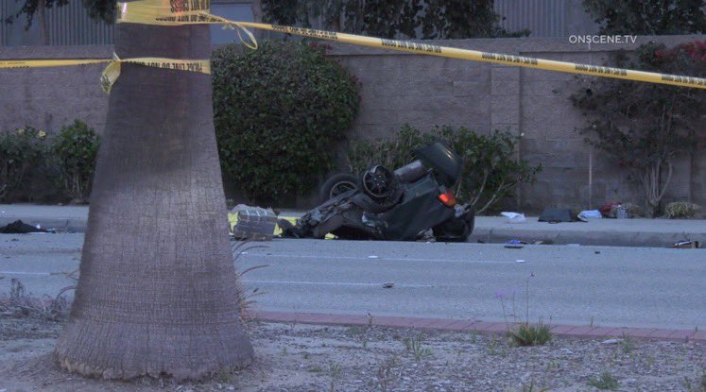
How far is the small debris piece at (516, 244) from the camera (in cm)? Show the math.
Edge pixels: (504, 244), (526, 244)
Physical size: about 29.8 cm
Apparent size = 526 - 504 = 22 px
Focal length: about 2030 px
Distance from the camera = focal length * physical size / apparent size = 2030 * 29.8 / 22 = 2749.7 cm
